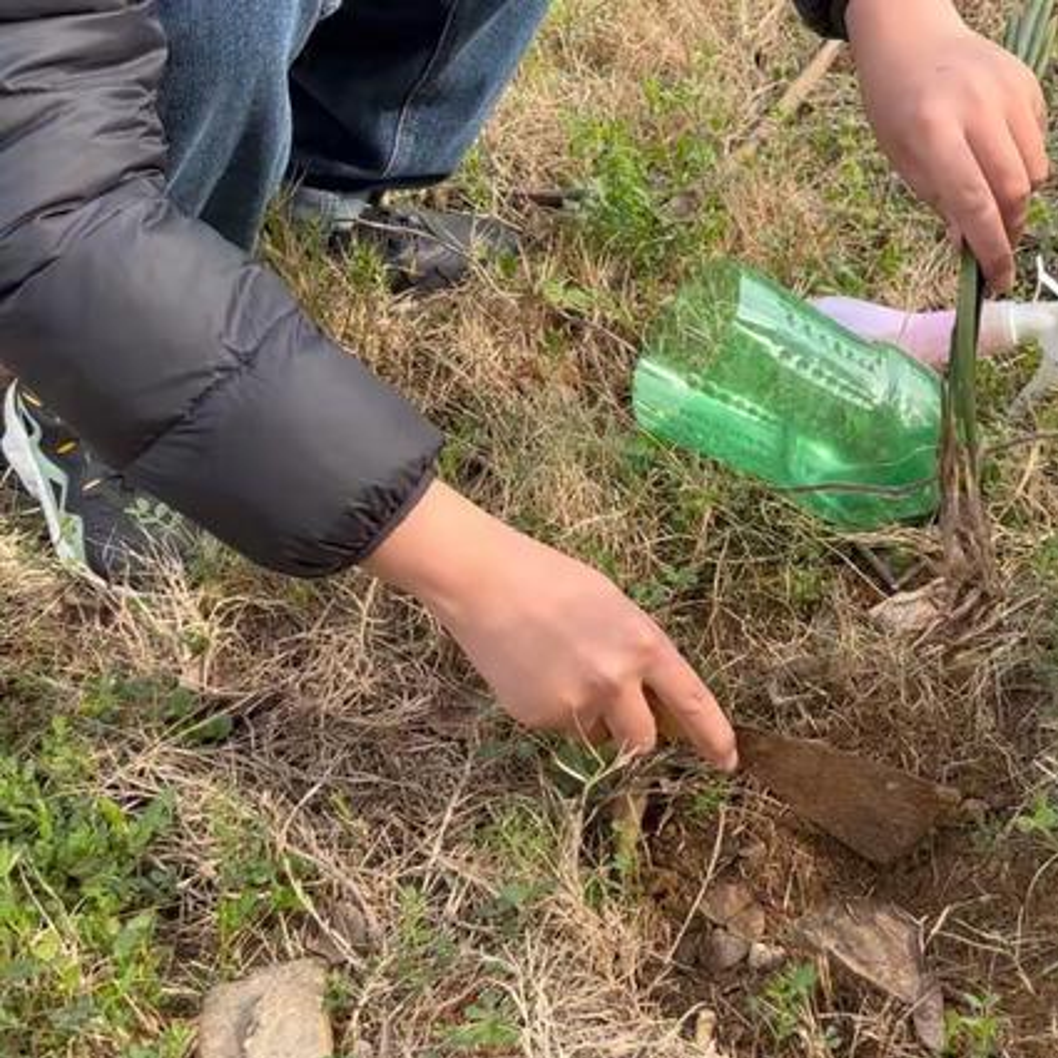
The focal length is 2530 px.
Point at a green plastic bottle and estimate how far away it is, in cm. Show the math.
Pixel: (792, 399)
Edge pixels: (658, 324), (937, 479)
Span in the image = sqrt((937 - 658)**2 + (479 - 324)**2) = 319 px
Actual span ~ 19.0 cm
Distance from the camera = focal length * actual span / span in the image = 2530 * 19.0 / 319 = 150.7 cm
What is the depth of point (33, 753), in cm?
139.2
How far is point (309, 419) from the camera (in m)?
1.139
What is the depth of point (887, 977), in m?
1.251
